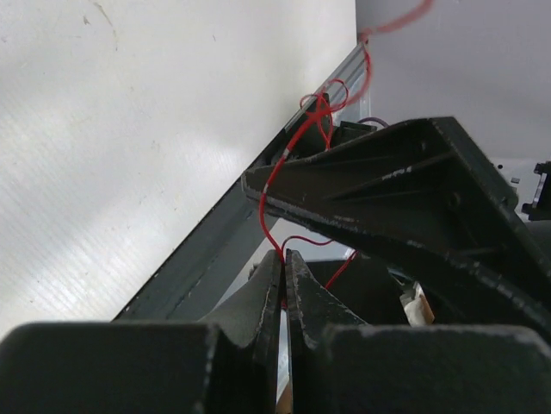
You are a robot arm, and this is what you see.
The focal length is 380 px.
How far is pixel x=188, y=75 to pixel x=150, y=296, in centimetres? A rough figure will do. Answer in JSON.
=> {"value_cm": 23}
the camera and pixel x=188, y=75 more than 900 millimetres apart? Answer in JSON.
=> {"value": false}
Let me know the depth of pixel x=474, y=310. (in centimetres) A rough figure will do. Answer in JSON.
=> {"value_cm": 11}
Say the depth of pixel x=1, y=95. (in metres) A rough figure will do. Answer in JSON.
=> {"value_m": 0.24}
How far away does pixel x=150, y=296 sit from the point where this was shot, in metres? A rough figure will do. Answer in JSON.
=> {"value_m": 0.40}
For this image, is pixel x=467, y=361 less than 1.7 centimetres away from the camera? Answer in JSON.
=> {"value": false}
